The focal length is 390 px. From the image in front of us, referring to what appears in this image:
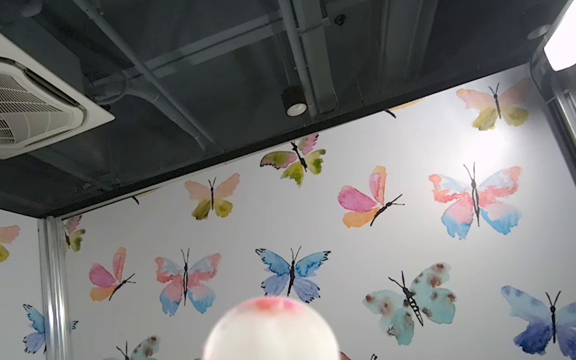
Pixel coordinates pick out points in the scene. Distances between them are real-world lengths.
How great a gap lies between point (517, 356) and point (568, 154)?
1.050 feet

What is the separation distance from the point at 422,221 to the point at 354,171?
0.145 metres

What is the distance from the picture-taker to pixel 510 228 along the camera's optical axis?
0.662 m

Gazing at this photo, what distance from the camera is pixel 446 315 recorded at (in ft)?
2.111

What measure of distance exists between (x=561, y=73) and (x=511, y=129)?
10.4 centimetres

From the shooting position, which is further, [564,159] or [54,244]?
[54,244]

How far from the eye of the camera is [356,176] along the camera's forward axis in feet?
2.383

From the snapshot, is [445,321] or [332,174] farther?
[332,174]

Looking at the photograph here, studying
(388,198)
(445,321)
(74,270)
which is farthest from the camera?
(74,270)

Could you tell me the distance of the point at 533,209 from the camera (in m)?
0.664

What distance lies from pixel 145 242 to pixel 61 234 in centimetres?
20.3

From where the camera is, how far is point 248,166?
2.524 ft

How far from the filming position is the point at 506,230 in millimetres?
662

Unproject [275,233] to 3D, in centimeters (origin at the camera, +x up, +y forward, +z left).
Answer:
(-9.7, 72.4, 2.5)

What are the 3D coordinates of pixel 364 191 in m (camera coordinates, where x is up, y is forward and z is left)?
(-0.022, 0.717, -0.137)

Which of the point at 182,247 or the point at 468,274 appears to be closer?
the point at 468,274

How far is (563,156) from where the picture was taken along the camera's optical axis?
0.679 m

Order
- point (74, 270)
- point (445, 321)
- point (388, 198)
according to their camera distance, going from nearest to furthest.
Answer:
point (445, 321) < point (388, 198) < point (74, 270)

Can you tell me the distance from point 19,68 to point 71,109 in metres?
0.356

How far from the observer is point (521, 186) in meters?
0.677

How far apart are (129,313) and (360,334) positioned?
0.446m

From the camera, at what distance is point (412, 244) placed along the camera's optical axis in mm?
680

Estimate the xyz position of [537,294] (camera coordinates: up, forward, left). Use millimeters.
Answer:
(-172, 631, -394)
